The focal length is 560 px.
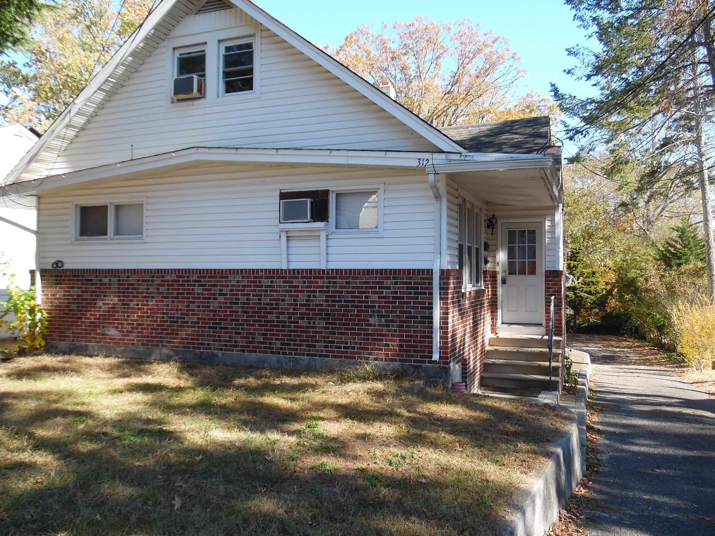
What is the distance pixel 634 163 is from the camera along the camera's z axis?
61.7 feet

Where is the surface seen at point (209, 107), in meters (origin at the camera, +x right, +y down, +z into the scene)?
(-2.67, -2.90, 10.02)

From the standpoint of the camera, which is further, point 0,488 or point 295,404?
point 295,404

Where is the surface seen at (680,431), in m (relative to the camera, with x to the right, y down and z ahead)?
(4.89, 2.48, 8.55)

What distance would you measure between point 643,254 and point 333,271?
768 inches

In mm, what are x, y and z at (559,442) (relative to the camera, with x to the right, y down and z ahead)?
(2175, 1882, 6072)

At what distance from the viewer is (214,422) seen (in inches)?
247

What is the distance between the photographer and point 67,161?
10984mm

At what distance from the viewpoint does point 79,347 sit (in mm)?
10623

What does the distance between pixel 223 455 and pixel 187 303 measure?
16.3 ft

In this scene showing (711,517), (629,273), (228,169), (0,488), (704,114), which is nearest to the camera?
(0,488)

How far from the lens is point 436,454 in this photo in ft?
18.1

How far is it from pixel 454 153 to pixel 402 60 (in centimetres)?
2338

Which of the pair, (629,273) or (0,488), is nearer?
(0,488)

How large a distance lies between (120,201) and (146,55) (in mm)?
2794

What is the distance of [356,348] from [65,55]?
71.7 feet

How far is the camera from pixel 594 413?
971cm

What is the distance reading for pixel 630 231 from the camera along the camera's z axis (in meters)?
31.1

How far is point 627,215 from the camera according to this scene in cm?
2583

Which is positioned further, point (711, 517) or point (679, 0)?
point (679, 0)

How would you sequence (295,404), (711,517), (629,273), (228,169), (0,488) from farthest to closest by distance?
(629,273) → (228,169) → (295,404) → (711,517) → (0,488)

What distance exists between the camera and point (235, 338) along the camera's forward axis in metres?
9.47

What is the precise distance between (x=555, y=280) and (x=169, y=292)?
7345 mm
